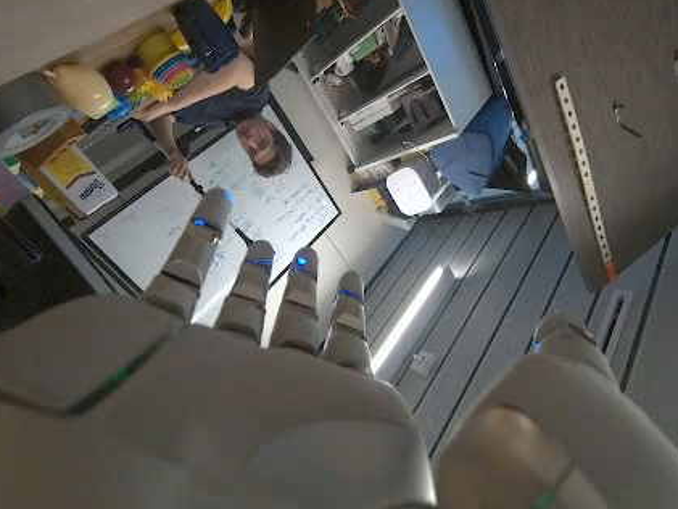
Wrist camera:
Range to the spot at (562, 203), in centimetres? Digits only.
131.3
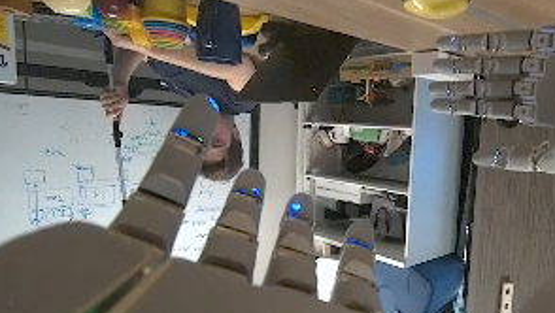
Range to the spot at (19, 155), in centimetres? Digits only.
183.9
